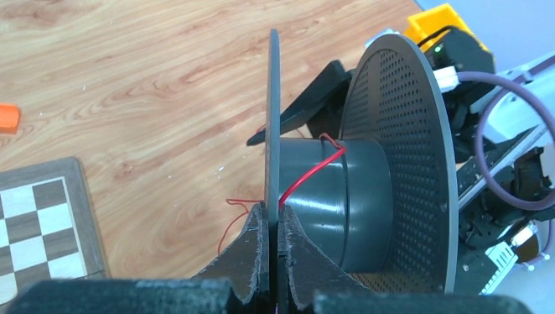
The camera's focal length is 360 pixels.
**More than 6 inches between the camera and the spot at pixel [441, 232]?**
no

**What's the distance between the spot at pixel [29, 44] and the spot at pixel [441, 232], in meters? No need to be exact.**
roughly 0.58 meters

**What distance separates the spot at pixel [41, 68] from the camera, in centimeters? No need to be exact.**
About 49 centimeters from the camera.

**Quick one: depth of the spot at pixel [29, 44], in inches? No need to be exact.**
The depth is 20 inches.

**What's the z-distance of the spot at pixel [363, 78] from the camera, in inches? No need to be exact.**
9 inches, roughly.

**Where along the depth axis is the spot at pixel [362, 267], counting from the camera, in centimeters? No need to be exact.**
About 17 centimeters from the camera.

